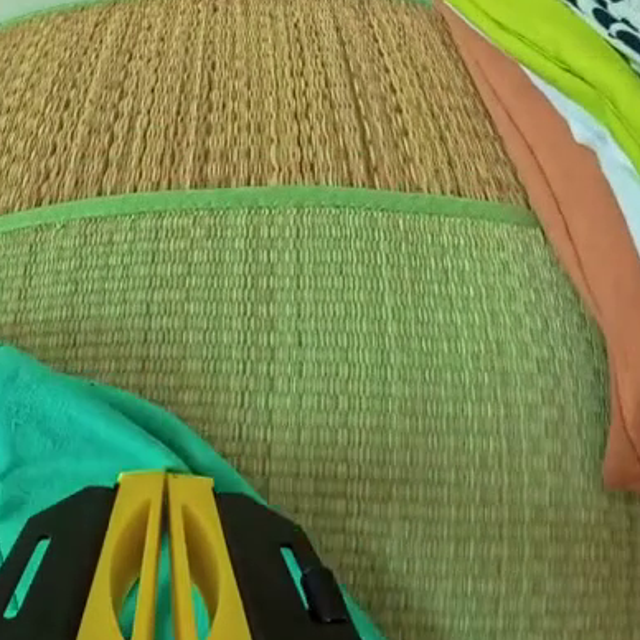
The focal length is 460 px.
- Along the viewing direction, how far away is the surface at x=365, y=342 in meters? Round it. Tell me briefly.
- I'd estimate 0.21 m.
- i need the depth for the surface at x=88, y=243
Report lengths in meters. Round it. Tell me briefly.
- About 0.23 m from the camera.
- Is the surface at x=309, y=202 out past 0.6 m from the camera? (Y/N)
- N
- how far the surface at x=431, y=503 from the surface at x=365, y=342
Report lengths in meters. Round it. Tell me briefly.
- Around 0.07 m.
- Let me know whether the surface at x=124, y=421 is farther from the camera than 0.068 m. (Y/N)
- Y
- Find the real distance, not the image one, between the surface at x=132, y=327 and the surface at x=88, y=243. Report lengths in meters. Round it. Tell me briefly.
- I get 0.06 m.
